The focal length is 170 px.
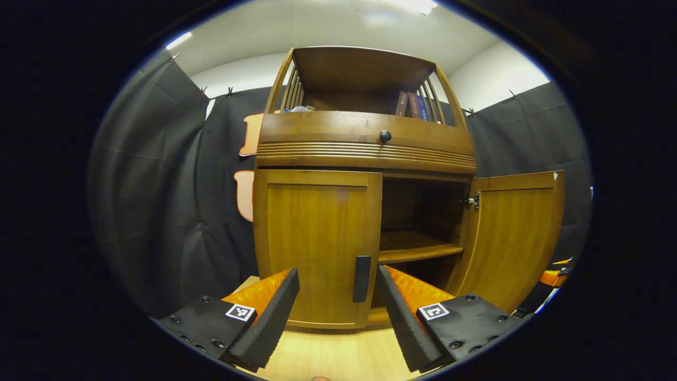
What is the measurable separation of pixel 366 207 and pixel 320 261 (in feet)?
0.385

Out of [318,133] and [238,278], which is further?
[238,278]

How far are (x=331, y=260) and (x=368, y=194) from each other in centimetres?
12.8

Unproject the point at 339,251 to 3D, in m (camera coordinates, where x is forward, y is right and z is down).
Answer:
(0.243, 0.003, 0.102)

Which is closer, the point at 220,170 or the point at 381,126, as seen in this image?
the point at 381,126

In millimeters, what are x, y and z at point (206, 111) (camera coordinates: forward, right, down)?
(625, -732, -511)

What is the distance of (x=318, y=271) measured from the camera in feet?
0.795

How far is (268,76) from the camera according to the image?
749mm

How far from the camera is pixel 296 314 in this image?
242mm

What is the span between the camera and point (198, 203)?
641 millimetres

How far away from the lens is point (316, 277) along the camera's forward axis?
24.2cm

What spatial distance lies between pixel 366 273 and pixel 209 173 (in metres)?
0.828

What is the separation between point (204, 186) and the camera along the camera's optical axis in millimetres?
647

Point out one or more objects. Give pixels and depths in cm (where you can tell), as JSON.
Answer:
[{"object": "round knob", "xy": [385, 136], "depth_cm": 22.7}, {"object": "inner shelf", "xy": [418, 253]}, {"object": "table", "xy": [338, 354]}]

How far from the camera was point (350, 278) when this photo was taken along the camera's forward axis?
0.243 meters

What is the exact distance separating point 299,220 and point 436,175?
9.35 inches

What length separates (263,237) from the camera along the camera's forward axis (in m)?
0.238
